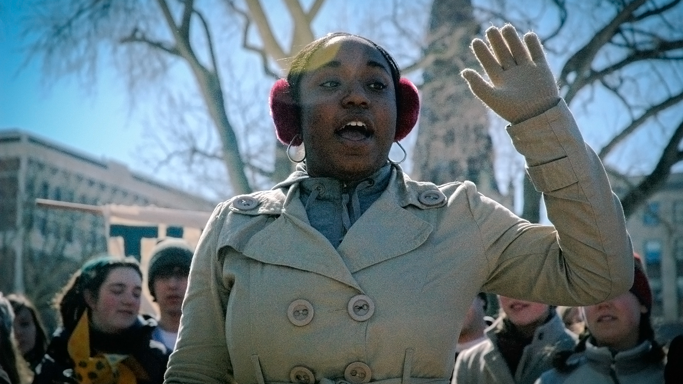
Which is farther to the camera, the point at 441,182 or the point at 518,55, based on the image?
the point at 441,182

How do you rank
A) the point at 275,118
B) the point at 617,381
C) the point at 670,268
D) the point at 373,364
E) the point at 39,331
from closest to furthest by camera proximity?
the point at 373,364
the point at 275,118
the point at 617,381
the point at 39,331
the point at 670,268

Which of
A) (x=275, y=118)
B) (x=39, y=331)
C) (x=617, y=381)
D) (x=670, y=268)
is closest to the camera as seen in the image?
(x=275, y=118)

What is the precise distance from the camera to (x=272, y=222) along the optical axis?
2.13m

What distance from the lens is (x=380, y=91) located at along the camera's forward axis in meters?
2.19

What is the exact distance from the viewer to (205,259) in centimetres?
213

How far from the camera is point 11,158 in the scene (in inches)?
660

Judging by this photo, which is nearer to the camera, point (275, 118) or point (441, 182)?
point (275, 118)

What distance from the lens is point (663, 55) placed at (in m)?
8.81

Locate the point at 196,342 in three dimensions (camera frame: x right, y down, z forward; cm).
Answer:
(-37, 38, 208)

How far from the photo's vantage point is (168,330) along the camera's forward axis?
4.21 metres

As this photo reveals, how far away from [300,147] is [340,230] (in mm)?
506

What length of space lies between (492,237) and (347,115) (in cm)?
49

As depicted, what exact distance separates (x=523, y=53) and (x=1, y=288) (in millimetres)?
15954

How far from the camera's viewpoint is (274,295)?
1.94 meters

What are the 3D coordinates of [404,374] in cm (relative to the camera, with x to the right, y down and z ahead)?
(14, 42, 188)

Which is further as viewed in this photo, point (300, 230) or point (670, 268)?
point (670, 268)

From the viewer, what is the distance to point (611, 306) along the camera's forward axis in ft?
11.6

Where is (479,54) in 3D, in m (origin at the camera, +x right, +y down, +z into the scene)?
(0.33, -0.33, 1.96)

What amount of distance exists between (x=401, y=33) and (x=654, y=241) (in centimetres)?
764

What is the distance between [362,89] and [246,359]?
751mm

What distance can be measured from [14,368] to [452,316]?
3225mm

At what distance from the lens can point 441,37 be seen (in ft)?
30.8
